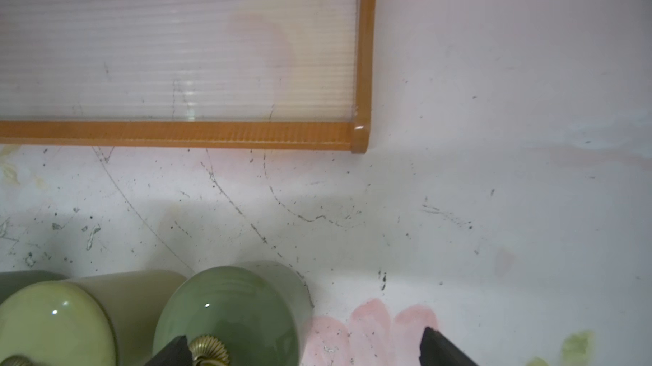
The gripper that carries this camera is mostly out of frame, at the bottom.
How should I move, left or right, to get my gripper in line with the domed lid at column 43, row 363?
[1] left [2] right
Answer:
[1] left
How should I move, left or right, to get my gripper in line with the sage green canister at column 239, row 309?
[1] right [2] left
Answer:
[2] left
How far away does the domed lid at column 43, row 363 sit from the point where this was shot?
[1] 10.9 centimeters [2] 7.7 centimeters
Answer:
[1] 10.9 centimeters
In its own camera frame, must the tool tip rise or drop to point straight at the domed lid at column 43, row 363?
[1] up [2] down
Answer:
[2] down
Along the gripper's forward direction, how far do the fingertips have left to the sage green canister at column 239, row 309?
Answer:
1.7 centimeters
